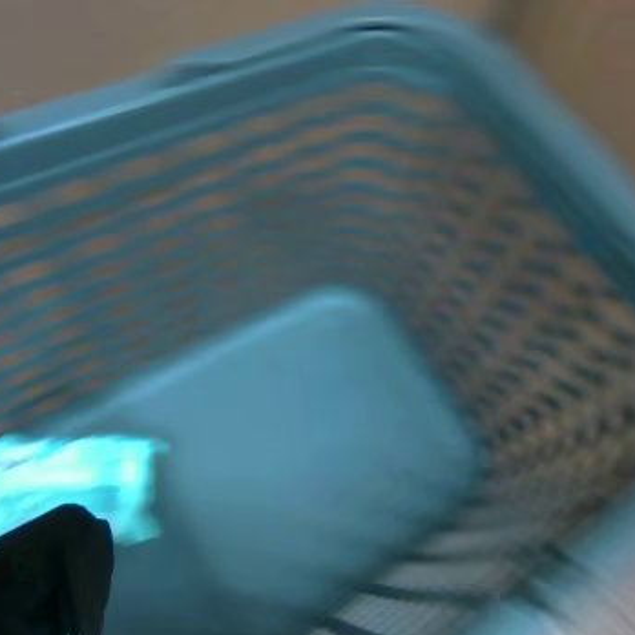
I want to know how far the basket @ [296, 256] is from the camera. (in cm) Use a full sentence.
In camera coordinates, the basket has a depth of 45 centimetres.
Please report the left/right offset of the basket from the gripper. (in cm) Use a full sentence.
Lining my fingers up with the basket takes a sideways move of 7 centimetres left.
